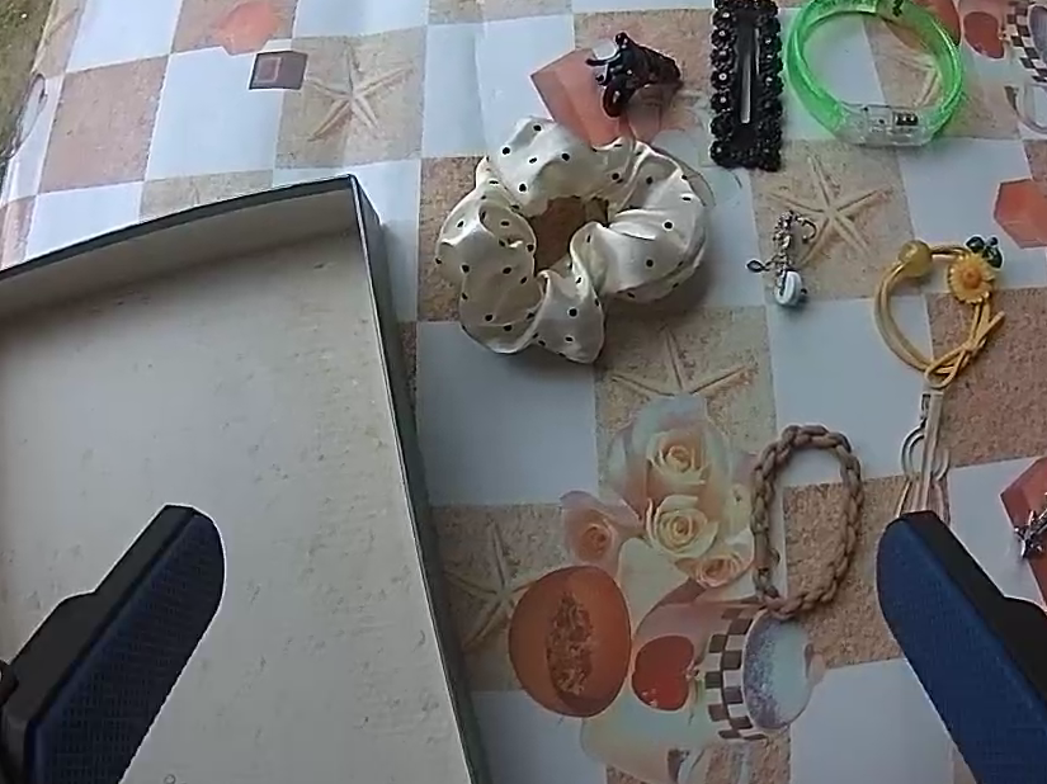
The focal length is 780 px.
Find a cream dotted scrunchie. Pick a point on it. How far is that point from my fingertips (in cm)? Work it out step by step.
Where the fingertips would meet: at (544, 492), depth ≈ 13.1 cm
Cream dotted scrunchie: at (646, 249), depth ≈ 25.9 cm
Ahead = object depth - fingertip depth = 25.9 - 13.1 = 12.8 cm
Right of the fingertips ≈ 3.4 cm
Down from the fingertips ≈ -4.8 cm
Distance = √(ahead² + right² + down²) = √(12.8² + 3.4² + (-4.8)²) = 14.1 cm
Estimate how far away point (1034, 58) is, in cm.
30.3
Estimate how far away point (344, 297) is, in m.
0.286
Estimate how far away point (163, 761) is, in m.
0.233
